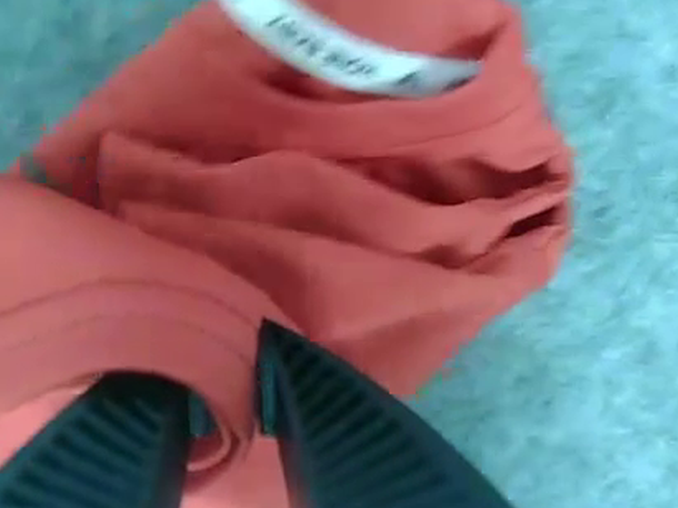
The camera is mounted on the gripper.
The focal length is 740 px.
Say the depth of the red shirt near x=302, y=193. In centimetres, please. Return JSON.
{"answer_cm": 14.8}
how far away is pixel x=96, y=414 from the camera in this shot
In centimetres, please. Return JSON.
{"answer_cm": 10.3}
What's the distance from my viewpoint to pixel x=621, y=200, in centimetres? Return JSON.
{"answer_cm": 20.5}
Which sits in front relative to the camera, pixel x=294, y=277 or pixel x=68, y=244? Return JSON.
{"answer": "pixel x=68, y=244"}
